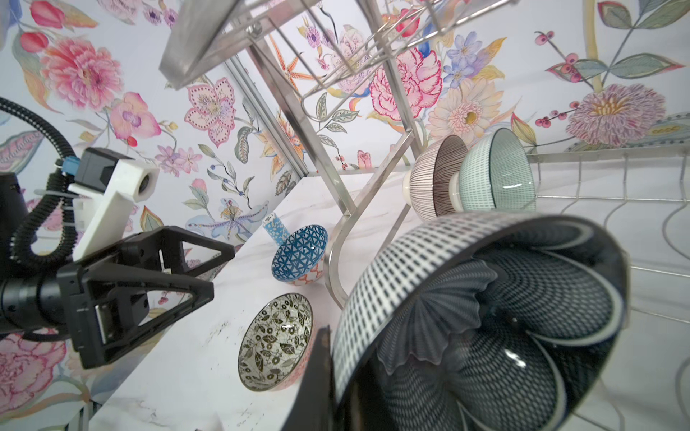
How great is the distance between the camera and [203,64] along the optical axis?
0.15 metres

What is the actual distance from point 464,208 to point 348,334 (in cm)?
23.1

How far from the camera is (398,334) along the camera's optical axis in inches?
4.76

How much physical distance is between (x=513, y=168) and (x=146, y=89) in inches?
29.24

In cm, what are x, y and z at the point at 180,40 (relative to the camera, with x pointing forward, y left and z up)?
(10.3, 6.6, 6.6)

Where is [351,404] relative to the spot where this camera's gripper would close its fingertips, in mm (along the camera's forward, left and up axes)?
(-33, -5, 3)

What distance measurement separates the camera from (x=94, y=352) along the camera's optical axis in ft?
0.55

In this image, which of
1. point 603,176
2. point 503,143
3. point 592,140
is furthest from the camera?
point 592,140

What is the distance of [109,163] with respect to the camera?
200 millimetres

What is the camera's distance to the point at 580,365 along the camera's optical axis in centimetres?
9.8

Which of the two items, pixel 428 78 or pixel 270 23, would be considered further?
pixel 428 78

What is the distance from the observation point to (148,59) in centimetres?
56.3

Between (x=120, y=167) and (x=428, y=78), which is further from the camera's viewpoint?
(x=428, y=78)

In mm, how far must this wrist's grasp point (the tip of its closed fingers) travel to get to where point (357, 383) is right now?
30

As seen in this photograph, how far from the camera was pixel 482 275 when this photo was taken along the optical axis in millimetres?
117

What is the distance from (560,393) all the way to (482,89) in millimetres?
432

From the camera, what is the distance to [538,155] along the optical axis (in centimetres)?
40.9

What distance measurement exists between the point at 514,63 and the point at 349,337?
46.8cm

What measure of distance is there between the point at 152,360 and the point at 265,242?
318 mm

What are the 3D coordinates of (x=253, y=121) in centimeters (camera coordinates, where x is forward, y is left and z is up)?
(75.3, 25.5, 24.2)

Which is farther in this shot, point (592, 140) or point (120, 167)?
point (592, 140)

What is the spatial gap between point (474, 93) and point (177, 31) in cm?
46.1

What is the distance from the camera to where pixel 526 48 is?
34.9 centimetres

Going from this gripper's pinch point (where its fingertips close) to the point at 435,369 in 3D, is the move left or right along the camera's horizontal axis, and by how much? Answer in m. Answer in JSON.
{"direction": "right", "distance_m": 0.053}

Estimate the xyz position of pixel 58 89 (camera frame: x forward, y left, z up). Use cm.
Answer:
(46.9, 54.1, 20.9)

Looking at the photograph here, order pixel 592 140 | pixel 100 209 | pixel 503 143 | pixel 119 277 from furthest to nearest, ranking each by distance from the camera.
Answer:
1. pixel 592 140
2. pixel 503 143
3. pixel 100 209
4. pixel 119 277

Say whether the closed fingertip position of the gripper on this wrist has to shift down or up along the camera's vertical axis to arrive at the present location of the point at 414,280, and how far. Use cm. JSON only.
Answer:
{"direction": "up", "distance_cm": 3.3}
